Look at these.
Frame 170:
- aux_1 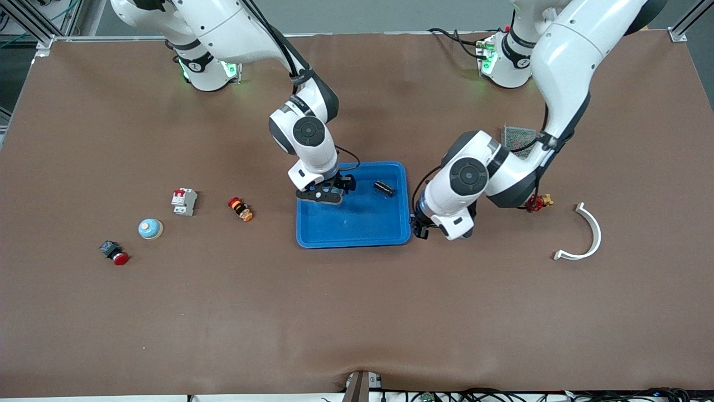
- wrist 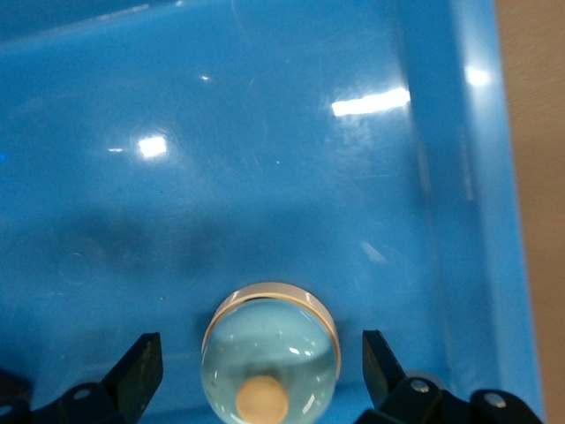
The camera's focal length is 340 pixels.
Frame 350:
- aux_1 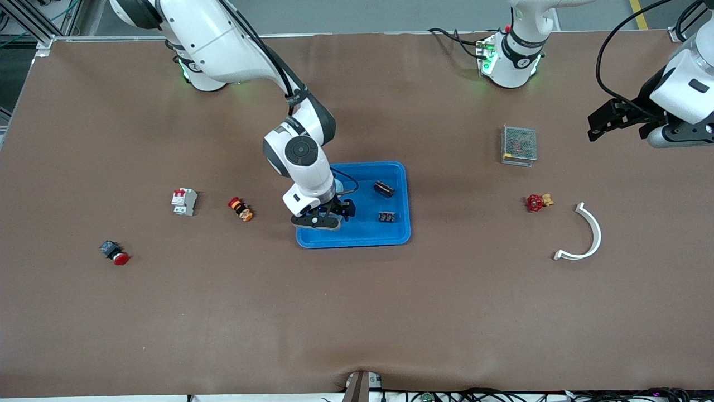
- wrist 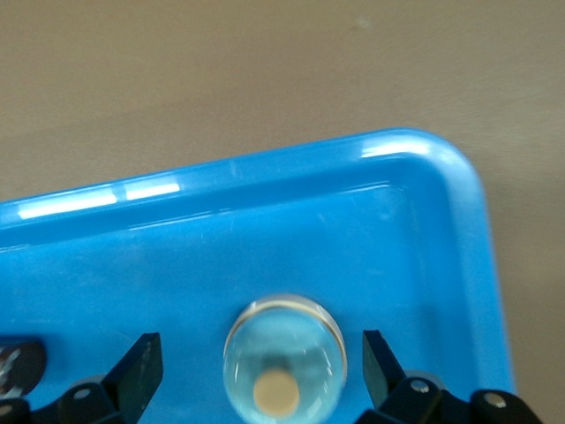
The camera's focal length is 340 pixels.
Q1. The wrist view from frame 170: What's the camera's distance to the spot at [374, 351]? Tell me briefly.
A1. I'd say 12.8 cm.

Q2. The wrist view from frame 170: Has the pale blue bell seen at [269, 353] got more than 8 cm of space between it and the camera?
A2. Yes.

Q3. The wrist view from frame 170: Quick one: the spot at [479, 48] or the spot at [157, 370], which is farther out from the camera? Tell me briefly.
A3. The spot at [157, 370] is further.

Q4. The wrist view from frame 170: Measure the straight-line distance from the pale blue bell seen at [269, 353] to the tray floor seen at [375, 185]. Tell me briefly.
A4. Best guess: 8.7 cm.

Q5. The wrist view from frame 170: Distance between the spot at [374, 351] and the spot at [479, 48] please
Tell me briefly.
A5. It comes to 11.7 cm.

